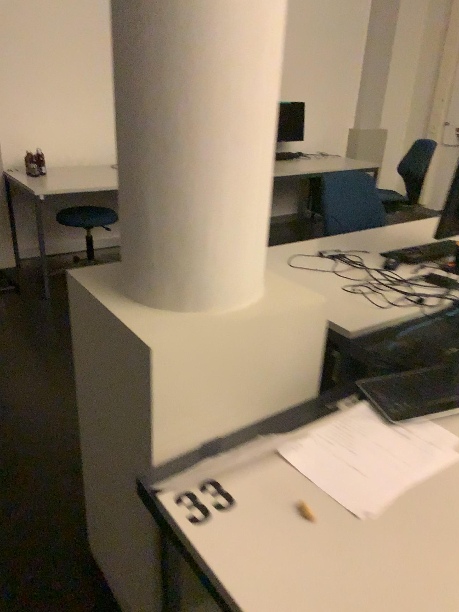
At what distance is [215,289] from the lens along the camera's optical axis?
107cm

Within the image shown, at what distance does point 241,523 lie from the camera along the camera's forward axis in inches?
33.9

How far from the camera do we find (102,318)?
110 cm

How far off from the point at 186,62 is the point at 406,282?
4.55 feet

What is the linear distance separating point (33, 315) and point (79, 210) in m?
0.78

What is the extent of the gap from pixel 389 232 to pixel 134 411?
1.91 meters

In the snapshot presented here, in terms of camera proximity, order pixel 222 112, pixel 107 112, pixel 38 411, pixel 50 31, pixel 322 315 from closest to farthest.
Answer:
pixel 222 112, pixel 322 315, pixel 38 411, pixel 50 31, pixel 107 112

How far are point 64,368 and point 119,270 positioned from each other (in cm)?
166

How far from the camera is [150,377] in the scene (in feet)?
3.17

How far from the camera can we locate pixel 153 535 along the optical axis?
1.16 meters

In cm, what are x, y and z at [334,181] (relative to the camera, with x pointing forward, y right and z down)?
(264, 55, -61)

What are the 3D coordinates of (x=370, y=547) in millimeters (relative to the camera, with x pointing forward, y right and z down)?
(833, 233, 408)

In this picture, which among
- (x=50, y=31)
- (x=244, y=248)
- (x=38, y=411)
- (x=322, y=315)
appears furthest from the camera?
(x=50, y=31)

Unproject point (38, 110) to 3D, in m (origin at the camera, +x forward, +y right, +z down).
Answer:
(3.80, -1.43, -1.42)

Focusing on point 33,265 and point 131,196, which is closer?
point 131,196

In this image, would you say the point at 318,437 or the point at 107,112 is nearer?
the point at 318,437

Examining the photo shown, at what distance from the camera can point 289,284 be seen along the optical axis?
1.25 m

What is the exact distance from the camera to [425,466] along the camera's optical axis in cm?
102

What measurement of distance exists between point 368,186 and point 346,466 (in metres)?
2.07

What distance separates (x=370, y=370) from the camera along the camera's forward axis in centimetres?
158

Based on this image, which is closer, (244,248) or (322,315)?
(244,248)

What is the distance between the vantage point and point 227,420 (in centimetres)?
112

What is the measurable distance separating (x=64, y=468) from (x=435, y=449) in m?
1.44
